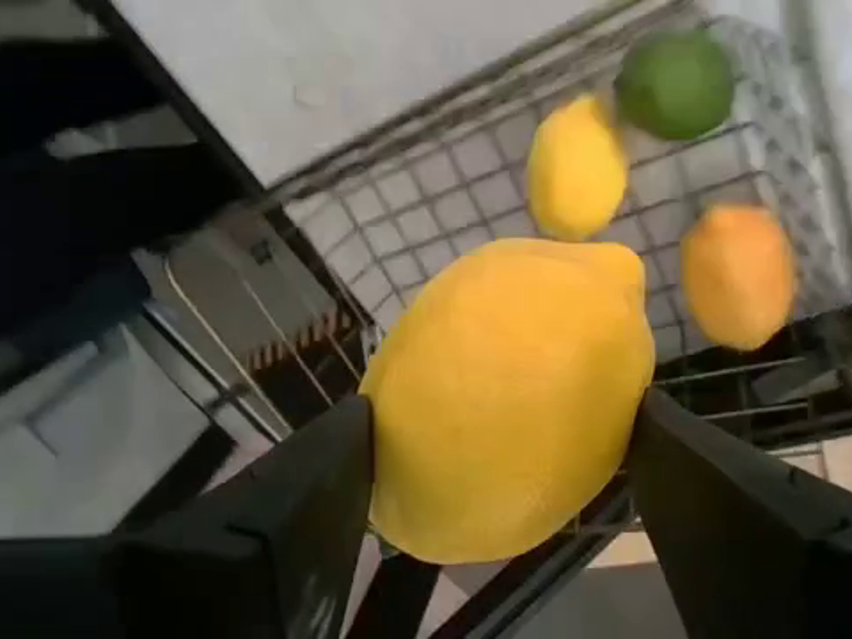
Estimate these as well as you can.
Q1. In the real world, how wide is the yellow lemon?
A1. 48 mm

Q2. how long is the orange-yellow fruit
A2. 74 mm

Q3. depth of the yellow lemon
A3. 95 mm

